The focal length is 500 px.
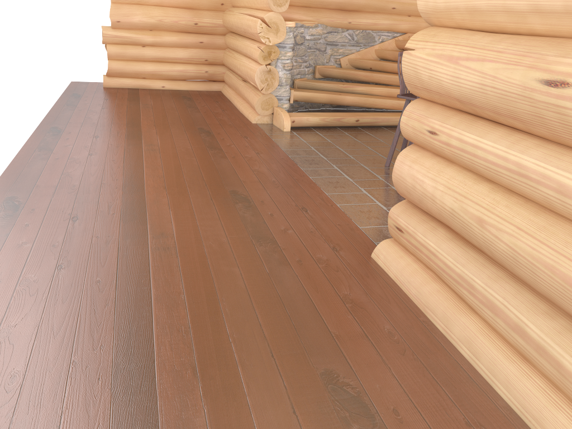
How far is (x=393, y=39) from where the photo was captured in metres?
9.10

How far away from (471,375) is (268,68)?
580 centimetres

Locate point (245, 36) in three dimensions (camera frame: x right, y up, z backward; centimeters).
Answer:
(-68, 301, -836)

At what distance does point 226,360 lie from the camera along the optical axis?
251 centimetres

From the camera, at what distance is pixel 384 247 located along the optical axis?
363 cm

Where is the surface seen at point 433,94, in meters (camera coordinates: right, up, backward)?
(0.92, 0.75, -3.08)

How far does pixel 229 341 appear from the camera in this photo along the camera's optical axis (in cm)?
266

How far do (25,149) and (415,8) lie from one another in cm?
688

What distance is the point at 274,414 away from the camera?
219cm

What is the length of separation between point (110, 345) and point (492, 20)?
2644 mm

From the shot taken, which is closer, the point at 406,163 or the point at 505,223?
the point at 505,223

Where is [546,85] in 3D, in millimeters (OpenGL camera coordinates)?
(1120, 557, -2133)

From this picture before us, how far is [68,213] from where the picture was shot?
13.3 feet

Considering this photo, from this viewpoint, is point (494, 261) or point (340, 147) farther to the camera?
point (340, 147)

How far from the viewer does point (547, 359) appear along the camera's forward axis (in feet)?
7.29

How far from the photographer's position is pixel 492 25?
268cm

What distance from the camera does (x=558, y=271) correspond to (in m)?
2.10

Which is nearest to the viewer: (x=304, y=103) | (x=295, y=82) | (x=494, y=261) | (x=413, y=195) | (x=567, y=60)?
(x=567, y=60)

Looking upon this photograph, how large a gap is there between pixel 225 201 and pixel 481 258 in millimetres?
2441

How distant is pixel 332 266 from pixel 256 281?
0.59 metres

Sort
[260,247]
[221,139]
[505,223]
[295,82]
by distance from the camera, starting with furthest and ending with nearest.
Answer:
[295,82]
[221,139]
[260,247]
[505,223]

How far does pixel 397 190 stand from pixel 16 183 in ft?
11.4

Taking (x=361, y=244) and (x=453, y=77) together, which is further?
(x=361, y=244)
